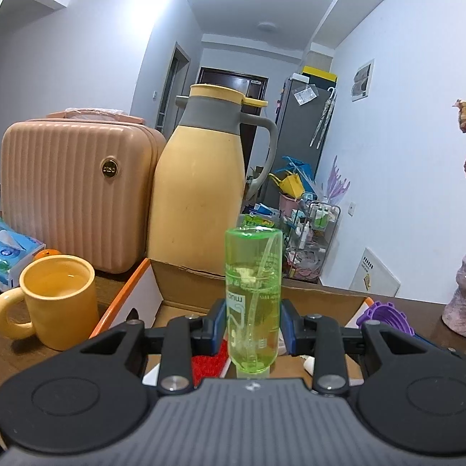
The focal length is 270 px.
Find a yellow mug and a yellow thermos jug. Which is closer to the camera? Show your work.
Yellow mug: pixel (57, 288), depth ≈ 27.2 cm
Yellow thermos jug: pixel (200, 172), depth ≈ 34.1 cm
Depths: 27.2 < 34.1
Closer: yellow mug
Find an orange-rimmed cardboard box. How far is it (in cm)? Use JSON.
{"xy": [162, 291], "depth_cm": 36.0}
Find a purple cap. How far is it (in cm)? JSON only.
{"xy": [383, 313], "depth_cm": 18.7}
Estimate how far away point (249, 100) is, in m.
0.34
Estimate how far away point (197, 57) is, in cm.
367.1
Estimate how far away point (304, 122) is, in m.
2.68
